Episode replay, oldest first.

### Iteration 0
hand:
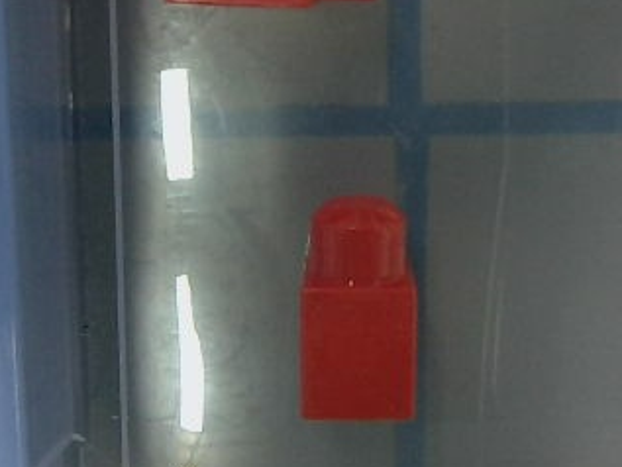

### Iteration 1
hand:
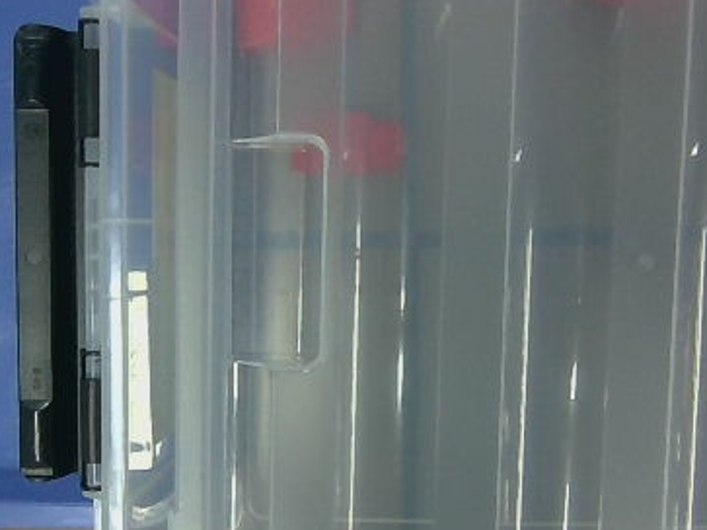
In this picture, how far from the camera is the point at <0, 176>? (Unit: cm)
~49 cm
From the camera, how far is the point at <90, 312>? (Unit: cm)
~33 cm
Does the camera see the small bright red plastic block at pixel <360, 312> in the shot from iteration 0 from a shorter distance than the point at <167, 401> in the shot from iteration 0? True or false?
True
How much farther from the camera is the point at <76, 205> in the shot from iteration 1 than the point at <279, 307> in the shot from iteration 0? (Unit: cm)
5 cm
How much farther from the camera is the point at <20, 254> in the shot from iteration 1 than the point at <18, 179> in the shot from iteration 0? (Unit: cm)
10 cm
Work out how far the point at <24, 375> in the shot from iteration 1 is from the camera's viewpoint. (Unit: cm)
~34 cm
